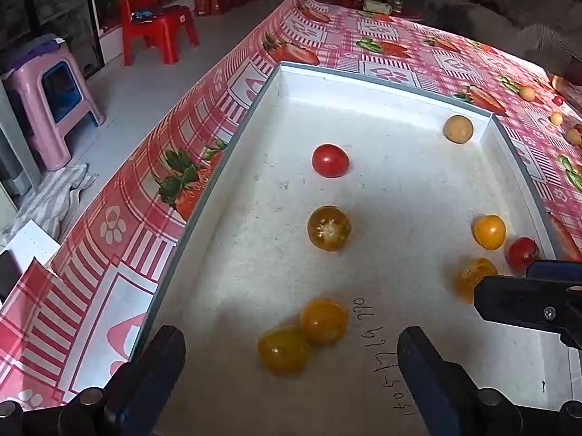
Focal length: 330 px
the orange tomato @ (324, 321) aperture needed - 2.0 cm
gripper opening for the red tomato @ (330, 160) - 2.4 cm
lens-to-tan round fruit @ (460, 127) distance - 25.1 cm
